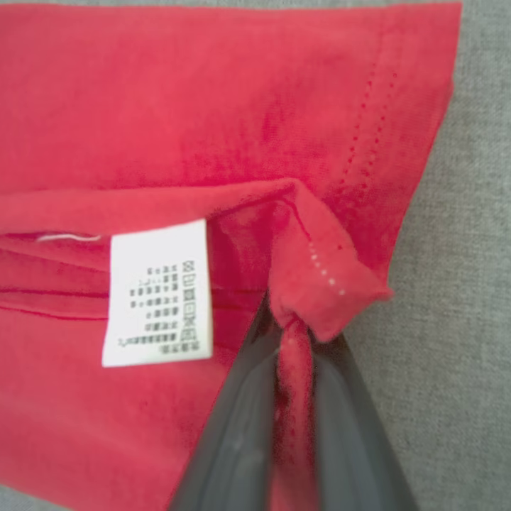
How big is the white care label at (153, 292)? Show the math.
Actual size ≈ 3.1 cm
Opposite edges: (149, 230), (158, 363)
Apparent size = √((158 − 149)² + (363 − 230)²) = 133 px
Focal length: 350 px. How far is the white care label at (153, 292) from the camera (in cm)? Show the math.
Distance = focal length × actual size ÷ apparent size = 350 × 3.1 ÷ 133 = 8.2 cm
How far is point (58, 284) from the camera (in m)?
0.11
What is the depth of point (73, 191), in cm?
9.5
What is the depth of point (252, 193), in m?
0.08
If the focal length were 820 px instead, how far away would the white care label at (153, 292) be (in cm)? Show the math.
Distance = focal length × actual size ÷ apparent size = 820 × 3.1 ÷ 133 = 19.1 cm
